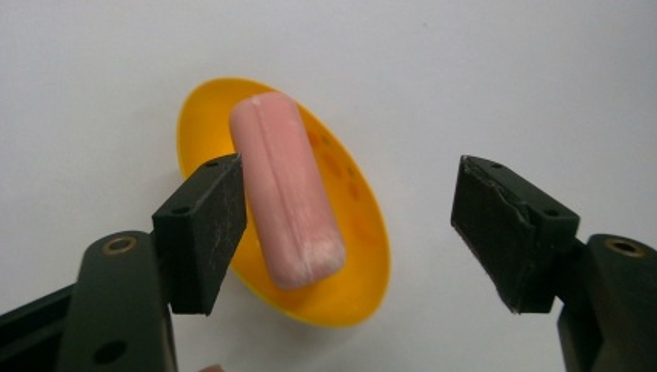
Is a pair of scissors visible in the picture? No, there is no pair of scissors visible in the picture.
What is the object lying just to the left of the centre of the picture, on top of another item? A pink, sausage-shaped item
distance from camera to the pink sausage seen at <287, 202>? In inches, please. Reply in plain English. Around 5.1 in.
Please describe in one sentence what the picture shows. A pink, sausage-shaped item rests in an oval yellow-orange dish on a pale surface, between the two black fingers of a gripper.
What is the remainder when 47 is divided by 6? Five
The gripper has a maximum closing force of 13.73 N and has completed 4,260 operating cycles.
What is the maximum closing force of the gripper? 13.73 N
